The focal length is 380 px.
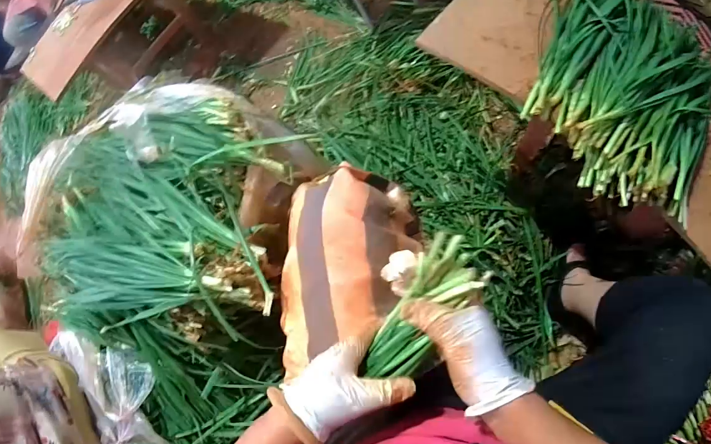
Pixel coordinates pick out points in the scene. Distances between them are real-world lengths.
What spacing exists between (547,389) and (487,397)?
0.176 metres

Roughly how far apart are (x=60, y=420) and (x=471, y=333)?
769mm

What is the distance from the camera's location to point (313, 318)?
1.293 feet

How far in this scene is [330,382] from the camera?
11.89 inches

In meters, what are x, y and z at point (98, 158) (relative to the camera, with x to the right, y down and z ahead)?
(-0.462, -0.134, 0.580)

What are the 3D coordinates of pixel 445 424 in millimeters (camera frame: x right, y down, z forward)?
(87, 190, 320)

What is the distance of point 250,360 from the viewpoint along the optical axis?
554 mm

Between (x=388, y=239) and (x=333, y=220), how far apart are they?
0.208ft

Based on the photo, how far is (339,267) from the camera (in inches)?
15.55

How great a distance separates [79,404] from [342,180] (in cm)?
71.6

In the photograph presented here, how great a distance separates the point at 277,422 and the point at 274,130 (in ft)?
1.324

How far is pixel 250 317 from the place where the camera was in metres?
0.548

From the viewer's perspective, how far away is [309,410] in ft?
0.930

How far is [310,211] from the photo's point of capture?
0.424m

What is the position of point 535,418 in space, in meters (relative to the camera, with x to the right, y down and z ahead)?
(0.148, 0.154, 0.255)

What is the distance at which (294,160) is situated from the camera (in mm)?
557

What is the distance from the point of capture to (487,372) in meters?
0.272
